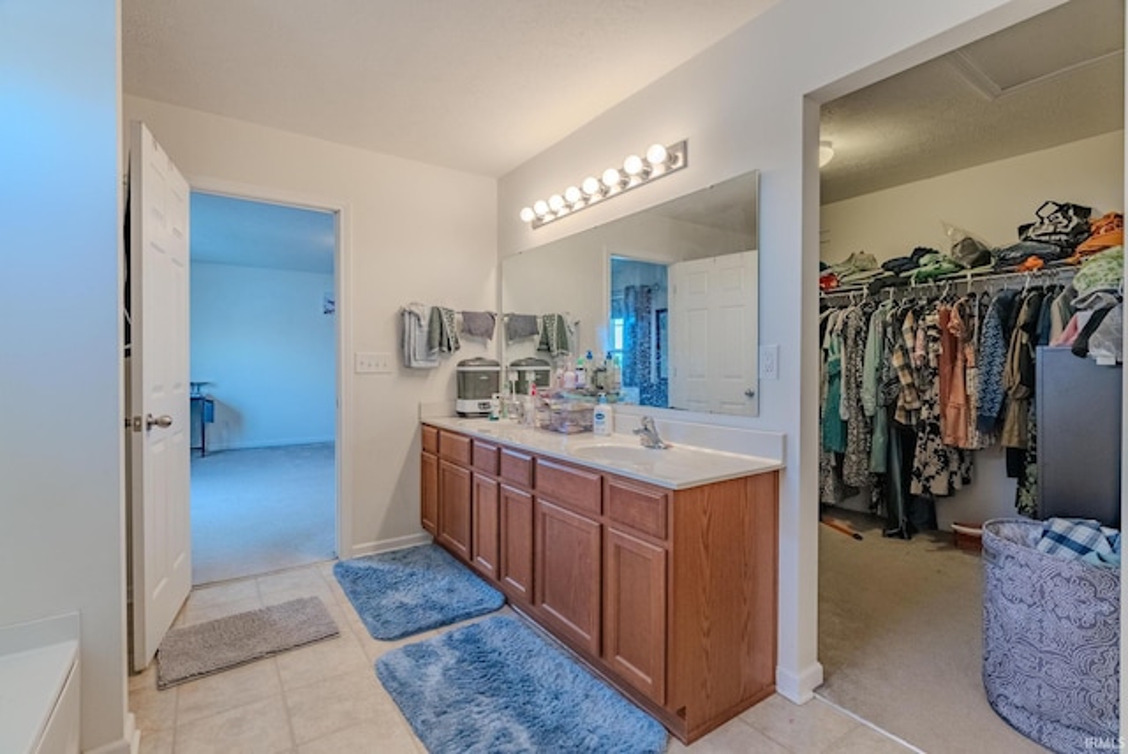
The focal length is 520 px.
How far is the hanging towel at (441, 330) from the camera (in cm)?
321.9
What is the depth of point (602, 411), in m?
2.517
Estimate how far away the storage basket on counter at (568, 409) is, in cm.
262.1
